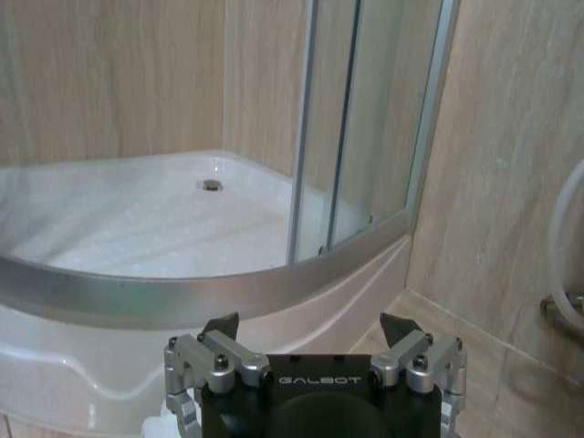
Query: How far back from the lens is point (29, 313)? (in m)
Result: 0.404 metres
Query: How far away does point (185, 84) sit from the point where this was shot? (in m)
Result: 1.027 metres
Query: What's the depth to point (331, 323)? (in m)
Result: 0.586 metres
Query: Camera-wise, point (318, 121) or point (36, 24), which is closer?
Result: point (318, 121)
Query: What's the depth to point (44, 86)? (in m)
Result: 0.764 metres
